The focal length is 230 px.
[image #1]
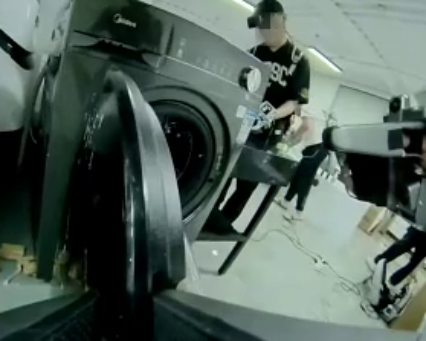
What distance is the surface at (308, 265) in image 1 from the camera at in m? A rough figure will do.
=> 2.1
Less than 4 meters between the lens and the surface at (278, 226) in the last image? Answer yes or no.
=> Yes
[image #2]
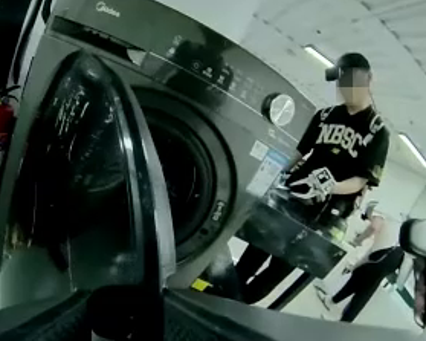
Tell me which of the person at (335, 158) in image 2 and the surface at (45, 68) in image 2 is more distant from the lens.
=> person at (335, 158) in image 2
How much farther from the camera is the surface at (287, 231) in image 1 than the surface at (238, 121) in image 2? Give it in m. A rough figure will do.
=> 2.1
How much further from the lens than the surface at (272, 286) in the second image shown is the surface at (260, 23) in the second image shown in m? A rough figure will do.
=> 2.5
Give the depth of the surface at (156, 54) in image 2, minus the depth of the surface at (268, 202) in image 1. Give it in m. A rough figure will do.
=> -0.9
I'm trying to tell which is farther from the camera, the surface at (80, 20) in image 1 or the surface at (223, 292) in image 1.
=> surface at (223, 292) in image 1
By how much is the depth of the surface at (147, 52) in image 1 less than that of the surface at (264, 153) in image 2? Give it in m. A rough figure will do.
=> 0.1
